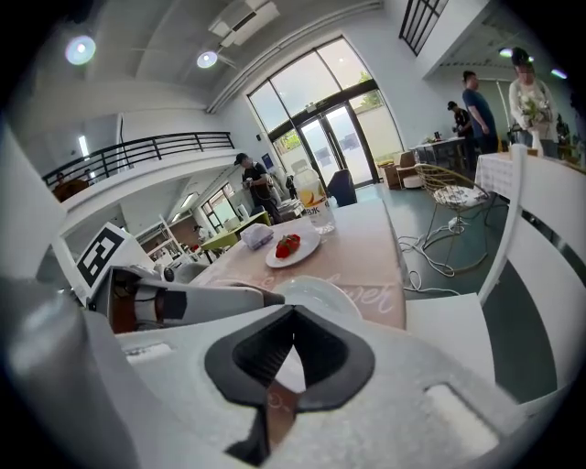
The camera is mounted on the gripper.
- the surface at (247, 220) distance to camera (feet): 5.5
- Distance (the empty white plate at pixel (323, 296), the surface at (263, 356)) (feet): 0.4
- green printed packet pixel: Not in view.
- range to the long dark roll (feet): Long dark roll not found.
